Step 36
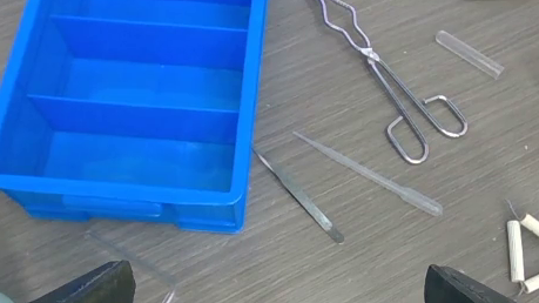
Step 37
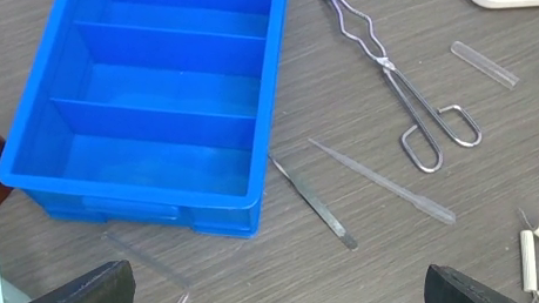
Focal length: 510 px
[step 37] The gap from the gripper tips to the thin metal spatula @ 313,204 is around 31.6 cm.
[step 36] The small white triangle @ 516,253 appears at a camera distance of 44.4 cm.
